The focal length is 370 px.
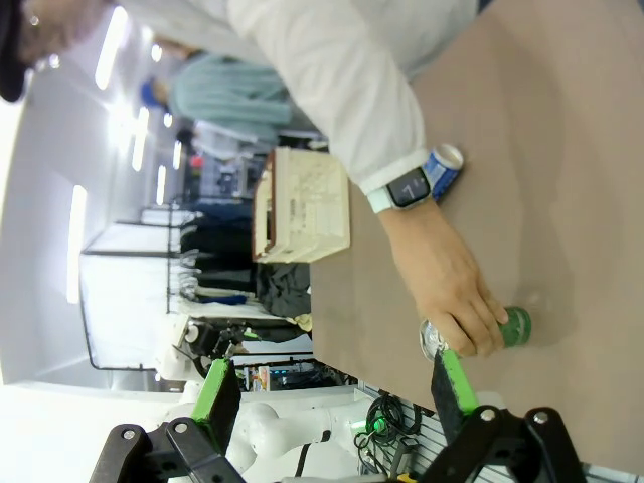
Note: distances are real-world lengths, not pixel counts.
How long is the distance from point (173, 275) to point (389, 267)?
69.11 inches

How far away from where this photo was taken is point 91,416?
1.328m

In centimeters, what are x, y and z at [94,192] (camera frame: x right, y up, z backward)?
(-198.5, 49.6, -269.0)

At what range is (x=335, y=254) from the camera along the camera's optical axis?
1037 millimetres

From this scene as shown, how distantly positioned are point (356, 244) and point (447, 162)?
0.427 metres

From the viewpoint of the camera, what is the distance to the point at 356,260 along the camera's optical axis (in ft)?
2.917

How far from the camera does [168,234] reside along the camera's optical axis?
2.306 metres

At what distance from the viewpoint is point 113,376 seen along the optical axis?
87.01 inches

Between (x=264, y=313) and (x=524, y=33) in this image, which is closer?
(x=524, y=33)

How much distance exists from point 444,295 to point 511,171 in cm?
19.5

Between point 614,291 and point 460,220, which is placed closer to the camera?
point 614,291

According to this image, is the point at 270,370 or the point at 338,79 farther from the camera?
the point at 270,370

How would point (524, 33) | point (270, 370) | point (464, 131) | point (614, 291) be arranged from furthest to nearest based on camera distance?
point (270, 370) → point (464, 131) → point (524, 33) → point (614, 291)

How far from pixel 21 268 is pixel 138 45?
2.439 m

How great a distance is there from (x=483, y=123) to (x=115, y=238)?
2565mm

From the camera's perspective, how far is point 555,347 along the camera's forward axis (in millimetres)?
334

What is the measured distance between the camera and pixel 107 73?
2842 mm

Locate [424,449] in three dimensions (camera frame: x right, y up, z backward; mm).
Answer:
(229, -463, -748)

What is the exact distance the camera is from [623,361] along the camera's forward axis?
0.817 ft

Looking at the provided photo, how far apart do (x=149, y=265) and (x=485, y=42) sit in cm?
227.6

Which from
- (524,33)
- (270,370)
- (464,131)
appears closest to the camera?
(524,33)

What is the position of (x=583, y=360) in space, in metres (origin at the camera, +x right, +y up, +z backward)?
(0.261, -0.112, -0.297)

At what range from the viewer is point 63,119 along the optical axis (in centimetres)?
228.3
